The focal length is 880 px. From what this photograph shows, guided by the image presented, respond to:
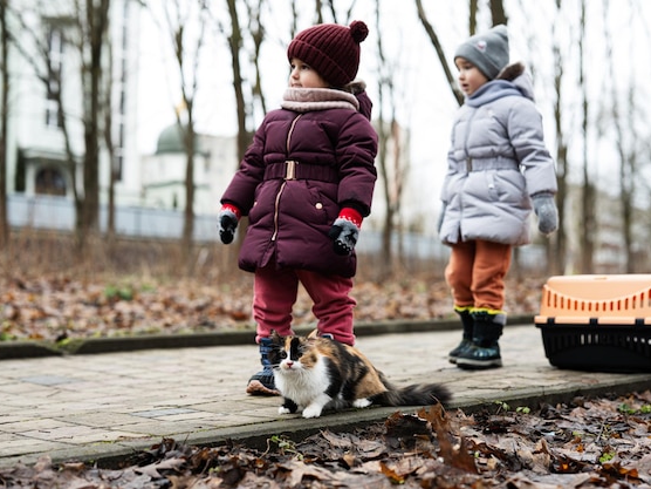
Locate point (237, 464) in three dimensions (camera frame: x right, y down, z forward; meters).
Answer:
(-0.30, 0.75, 3.00)

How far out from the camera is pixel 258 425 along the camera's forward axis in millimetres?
3556

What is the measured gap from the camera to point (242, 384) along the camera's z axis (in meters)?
5.13

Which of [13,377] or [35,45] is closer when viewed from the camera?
[13,377]

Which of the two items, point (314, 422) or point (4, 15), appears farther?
point (4, 15)

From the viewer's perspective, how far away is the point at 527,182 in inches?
217

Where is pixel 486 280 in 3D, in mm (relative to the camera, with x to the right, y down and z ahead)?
(1035, 233, 5644)

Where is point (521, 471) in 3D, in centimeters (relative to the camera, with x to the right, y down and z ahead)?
(72, 83, 321)

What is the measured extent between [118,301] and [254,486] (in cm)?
748

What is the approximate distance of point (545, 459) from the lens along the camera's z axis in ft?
10.9

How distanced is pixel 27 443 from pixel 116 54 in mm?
44483

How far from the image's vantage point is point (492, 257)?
5.64 m

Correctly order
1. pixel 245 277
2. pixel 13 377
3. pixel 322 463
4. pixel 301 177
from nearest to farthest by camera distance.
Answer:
pixel 322 463
pixel 301 177
pixel 13 377
pixel 245 277

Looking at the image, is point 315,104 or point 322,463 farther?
point 315,104

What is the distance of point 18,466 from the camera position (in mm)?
2899

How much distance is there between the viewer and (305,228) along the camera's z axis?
4.17 metres

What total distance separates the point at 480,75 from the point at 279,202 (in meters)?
2.25

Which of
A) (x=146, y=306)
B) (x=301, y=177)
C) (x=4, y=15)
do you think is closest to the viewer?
(x=301, y=177)

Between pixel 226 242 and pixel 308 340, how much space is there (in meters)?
0.79

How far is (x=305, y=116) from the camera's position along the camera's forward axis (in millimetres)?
4389

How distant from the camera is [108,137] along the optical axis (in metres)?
20.4

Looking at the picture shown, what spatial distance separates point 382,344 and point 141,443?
4.74 m

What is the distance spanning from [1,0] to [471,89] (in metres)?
13.0
